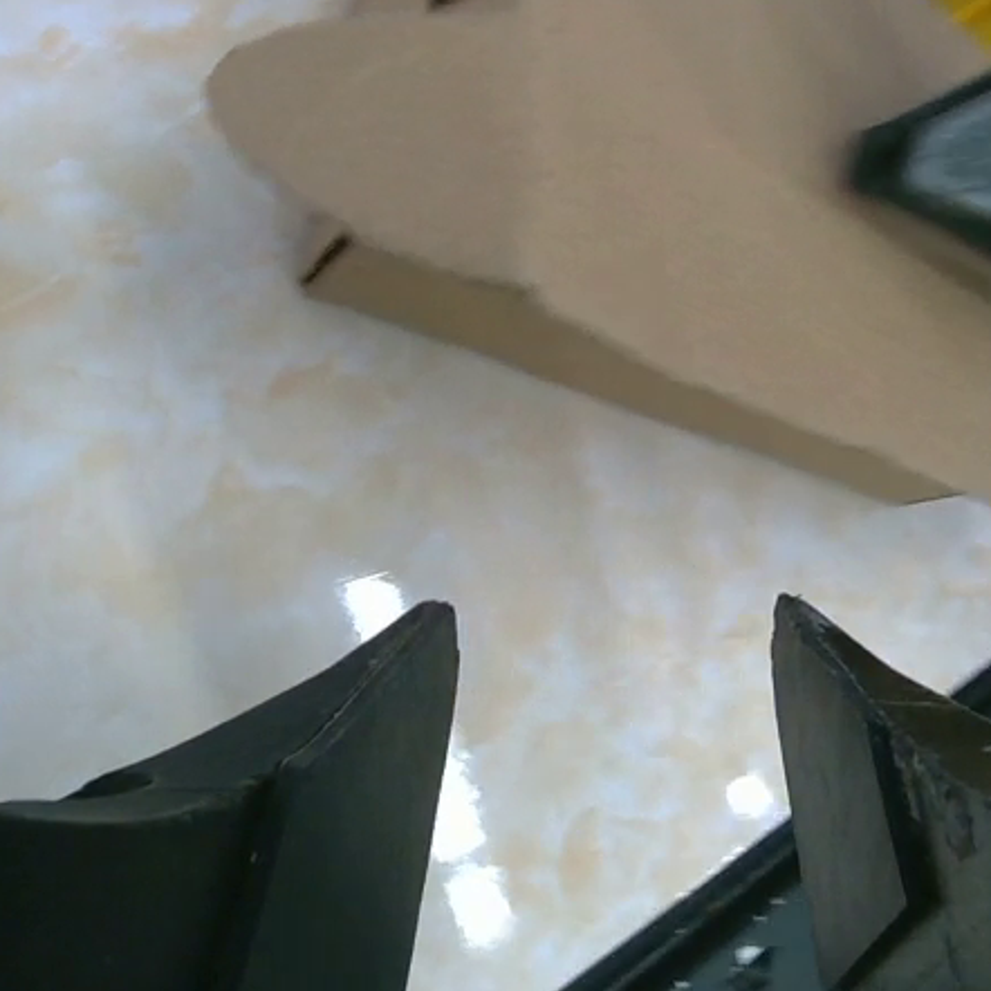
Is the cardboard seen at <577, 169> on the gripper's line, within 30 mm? no
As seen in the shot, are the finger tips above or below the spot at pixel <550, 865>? above
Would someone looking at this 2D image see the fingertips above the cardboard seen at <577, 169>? no
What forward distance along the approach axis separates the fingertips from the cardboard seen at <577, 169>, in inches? 2.6 in
